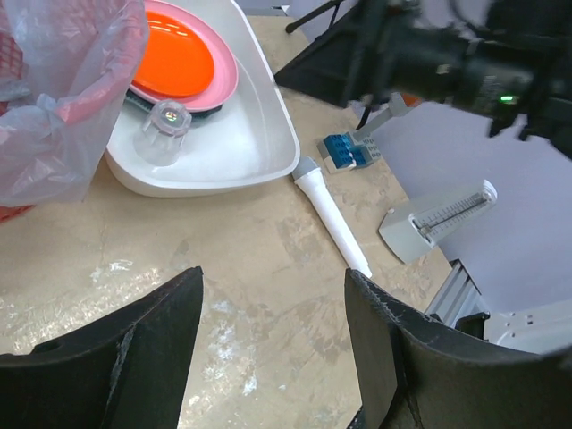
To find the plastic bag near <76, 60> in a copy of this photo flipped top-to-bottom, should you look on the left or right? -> Left
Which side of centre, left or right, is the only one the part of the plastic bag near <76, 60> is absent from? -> Right
